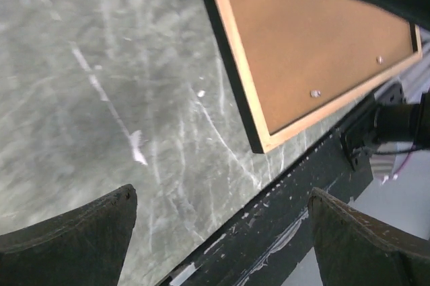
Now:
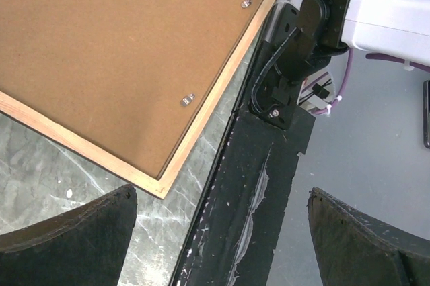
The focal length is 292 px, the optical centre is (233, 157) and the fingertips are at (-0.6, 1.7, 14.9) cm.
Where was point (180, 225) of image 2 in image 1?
[252, 186]
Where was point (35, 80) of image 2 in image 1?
out of view
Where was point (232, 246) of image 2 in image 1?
[273, 236]
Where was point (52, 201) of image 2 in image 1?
[187, 88]
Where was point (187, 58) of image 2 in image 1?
[331, 64]
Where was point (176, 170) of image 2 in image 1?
[283, 139]
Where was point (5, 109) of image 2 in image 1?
out of view
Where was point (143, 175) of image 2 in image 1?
[263, 122]
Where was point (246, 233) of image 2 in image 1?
[289, 232]
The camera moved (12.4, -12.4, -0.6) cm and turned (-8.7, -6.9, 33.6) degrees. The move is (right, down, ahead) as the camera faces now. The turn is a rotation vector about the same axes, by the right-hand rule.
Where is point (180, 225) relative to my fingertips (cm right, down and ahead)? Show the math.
Same point in image 1: (252, 186)
Lens distortion: small
Corrected for the turn = (252, 186) rotated by (8.7, 6.9, -33.6) degrees = (286, 118)
Disparity in y = 118 - 225 = -107 px
Pixels from centre = 118 - 157 = -39 px
Depth = (focal length * move down - pixels from centre * move ahead) / disparity = (292 * (-12.4) - (-39) * (-0.6)) / (-107) = (-3620.8 - 23.4) / (-107) = -3644.2 / (-107) = 34.1 cm
Right of the camera = (x - centre x) * depth / focal length = (180 - 233) * 34.1 / 292 = -6.2 cm
Down from the camera = (y - centre y) * depth / focal length = (225 - 157) * 34.1 / 292 = 7.9 cm
Offset = (right, down, depth) - fingertips = (-6.2, 7.9, 34.1) - (-0.6, 1.7, 14.9) = (-5.6, 6.2, 19.2) cm
Between the fingers? no
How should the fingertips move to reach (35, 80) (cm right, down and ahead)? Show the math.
Same point in image 1: out of view, so can't triangulate
Estimated depth ~ 28.1 cm
Right of the camera ~ -19.4 cm
Down from the camera ~ -7.5 cm
Offset = (right, down, depth) - fingertips = (-19.4, -7.5, 28.1) - (-0.6, 1.7, 14.9) = (-18.8, -9.2, 13.2) cm
Between the fingers? no
